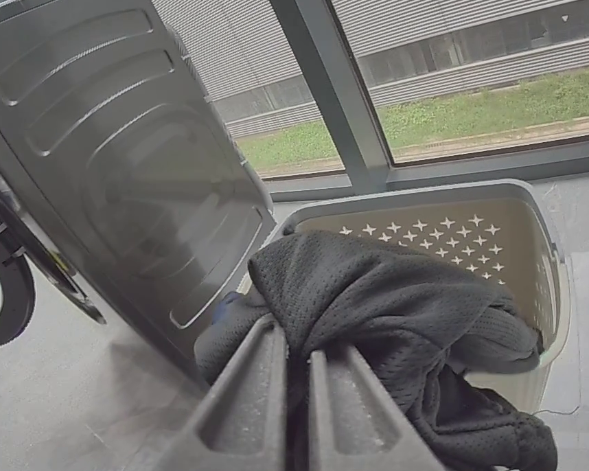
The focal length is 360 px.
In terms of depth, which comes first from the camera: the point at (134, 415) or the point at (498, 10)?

The point at (498, 10).

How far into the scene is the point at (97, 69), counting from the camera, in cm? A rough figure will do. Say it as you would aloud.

Forty-six centimetres.

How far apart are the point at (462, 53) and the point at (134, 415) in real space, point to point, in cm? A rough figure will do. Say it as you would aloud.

One hundred twenty centimetres.

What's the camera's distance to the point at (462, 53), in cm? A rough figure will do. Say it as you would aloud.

Seventy-four centimetres.

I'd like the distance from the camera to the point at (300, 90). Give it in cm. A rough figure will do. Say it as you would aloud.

Ninety-nine centimetres.

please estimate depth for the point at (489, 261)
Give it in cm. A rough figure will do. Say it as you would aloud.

Fifty-one centimetres.

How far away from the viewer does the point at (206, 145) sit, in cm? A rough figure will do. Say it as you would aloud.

Sixty-six centimetres.

